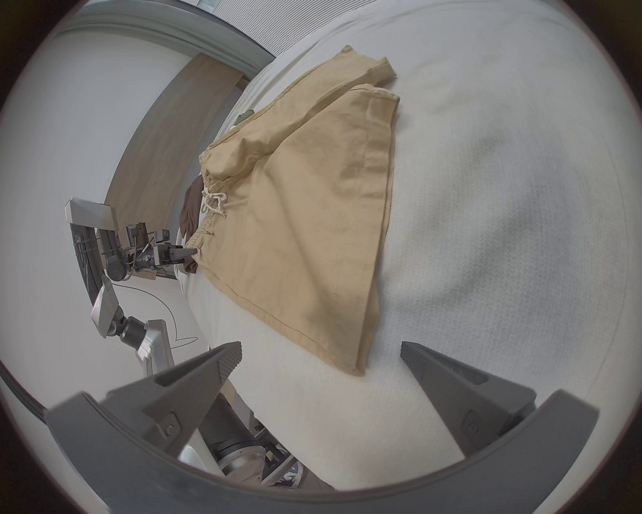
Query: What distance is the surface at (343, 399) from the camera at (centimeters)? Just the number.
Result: 11.0
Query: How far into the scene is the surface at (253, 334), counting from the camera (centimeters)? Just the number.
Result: 19.9
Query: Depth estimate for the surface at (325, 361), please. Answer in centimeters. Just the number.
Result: 12.7
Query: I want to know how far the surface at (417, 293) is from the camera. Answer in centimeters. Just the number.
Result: 9.6
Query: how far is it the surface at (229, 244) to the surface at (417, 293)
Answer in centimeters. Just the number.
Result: 31.2
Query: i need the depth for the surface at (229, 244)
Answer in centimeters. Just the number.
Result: 30.1
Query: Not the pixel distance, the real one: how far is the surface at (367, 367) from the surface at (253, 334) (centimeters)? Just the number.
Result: 15.2
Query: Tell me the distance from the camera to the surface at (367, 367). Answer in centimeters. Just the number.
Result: 10.5
